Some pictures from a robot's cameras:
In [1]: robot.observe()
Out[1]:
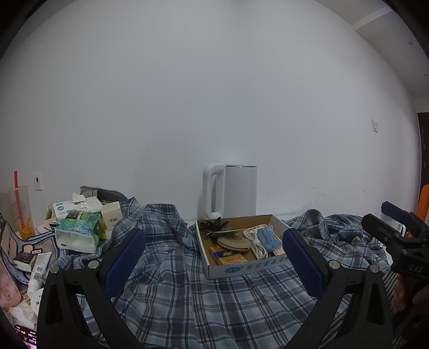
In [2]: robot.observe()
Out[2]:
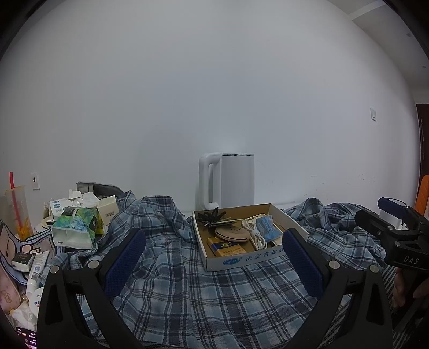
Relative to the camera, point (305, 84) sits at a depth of 57.7 centimeters.
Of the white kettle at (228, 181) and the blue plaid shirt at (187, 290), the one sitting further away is the white kettle.
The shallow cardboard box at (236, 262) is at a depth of 27.7 centimeters.
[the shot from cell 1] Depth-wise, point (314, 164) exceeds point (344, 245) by 34.8 centimeters.
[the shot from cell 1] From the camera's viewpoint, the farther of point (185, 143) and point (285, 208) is point (285, 208).
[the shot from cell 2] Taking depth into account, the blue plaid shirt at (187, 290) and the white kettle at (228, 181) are 32.6 centimeters apart.
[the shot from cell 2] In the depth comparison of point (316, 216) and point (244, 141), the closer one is point (316, 216).
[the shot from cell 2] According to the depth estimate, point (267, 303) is 18.7 centimeters from the camera.
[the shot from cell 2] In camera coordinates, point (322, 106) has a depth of 60.9 centimeters.
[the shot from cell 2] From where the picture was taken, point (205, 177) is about 45.2 centimeters away.
